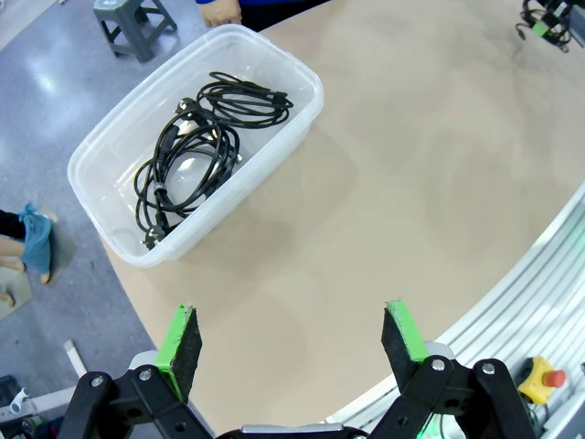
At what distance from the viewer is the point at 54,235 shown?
1.428m

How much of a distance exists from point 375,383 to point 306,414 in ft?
0.343

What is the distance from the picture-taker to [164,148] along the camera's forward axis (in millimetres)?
457

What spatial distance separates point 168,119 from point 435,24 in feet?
1.808

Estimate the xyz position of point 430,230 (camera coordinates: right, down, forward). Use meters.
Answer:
(0.203, 0.007, 0.457)

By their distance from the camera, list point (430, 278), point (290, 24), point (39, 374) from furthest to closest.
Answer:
point (39, 374) → point (290, 24) → point (430, 278)

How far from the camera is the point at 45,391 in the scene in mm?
1237

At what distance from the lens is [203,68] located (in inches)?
17.90

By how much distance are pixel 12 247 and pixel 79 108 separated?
0.903m

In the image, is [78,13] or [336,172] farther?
[78,13]

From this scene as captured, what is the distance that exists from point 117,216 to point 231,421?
0.340m

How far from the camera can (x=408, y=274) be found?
0.445 meters

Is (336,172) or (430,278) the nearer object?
(430,278)

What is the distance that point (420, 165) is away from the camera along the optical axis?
47.9cm

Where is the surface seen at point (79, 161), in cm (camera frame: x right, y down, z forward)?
(-29.3, -8.9, 38.8)

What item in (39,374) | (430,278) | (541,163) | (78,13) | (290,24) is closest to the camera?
(430,278)

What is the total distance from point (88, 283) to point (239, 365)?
1.306 metres

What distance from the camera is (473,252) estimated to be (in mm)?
446

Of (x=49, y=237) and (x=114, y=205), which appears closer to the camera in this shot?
(x=114, y=205)

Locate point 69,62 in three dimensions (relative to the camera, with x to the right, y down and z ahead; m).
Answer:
(-1.497, -1.096, 1.678)

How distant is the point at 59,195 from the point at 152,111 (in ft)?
4.796

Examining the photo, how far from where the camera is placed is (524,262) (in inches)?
22.85

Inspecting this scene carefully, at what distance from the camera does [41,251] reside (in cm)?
130.4
